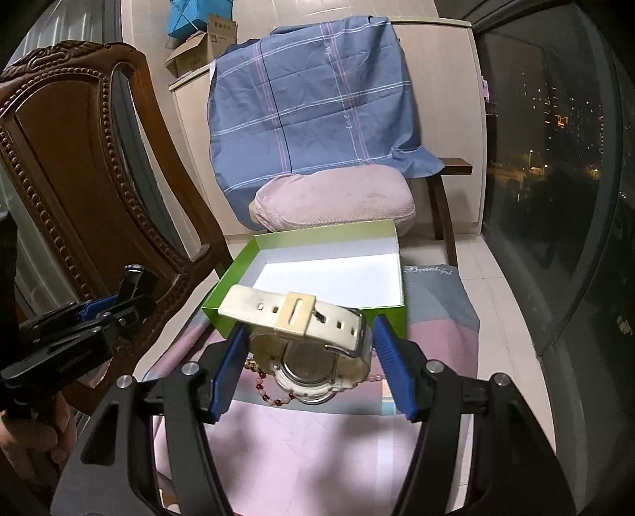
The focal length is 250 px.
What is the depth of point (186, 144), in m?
1.18
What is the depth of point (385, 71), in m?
0.75
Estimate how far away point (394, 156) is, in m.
0.89
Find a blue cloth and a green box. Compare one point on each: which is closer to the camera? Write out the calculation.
Blue cloth: at (309, 99), depth ≈ 88.5 cm
Green box: at (349, 266), depth ≈ 43.6 cm
Depths: 43.6 < 88.5
Closer to the camera: green box
